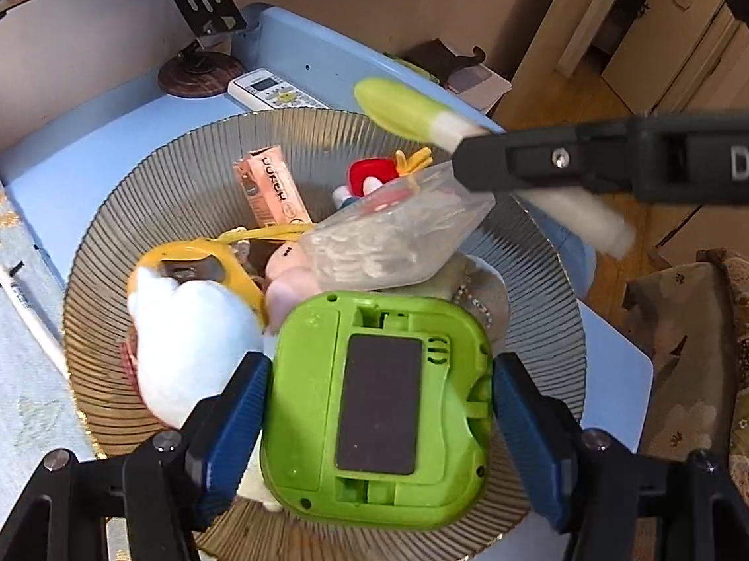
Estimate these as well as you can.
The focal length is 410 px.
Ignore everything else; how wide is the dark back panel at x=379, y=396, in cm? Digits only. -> 2.0
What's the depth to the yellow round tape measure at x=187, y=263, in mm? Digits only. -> 191
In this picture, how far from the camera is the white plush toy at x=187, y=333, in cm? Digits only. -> 12.7
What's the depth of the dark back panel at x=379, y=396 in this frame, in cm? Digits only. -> 10.4
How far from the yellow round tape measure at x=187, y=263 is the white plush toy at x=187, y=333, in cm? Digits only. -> 7.4
